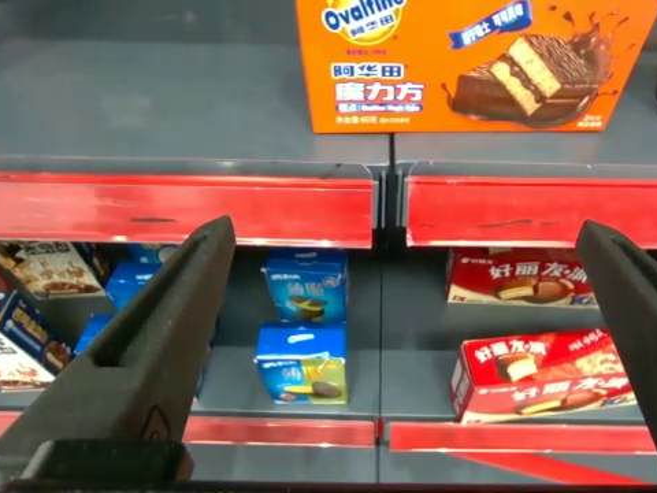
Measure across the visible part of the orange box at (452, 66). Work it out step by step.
Real span ≈ 17.0 cm
Edge pixels: (304, 66), (633, 66)
Span in pixels = 633 - 304 = 329 px
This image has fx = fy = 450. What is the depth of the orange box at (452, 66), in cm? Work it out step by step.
Distance = focal length × real span / span in pixels = 450 × 17.0 / 329 = 23.3 cm
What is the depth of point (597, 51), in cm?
22.6
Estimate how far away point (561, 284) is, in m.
0.590
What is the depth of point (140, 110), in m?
0.284
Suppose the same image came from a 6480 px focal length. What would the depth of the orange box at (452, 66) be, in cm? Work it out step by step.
Distance = focal length × real span / span in pixels = 6480 × 17.0 / 329 = 334.8 cm
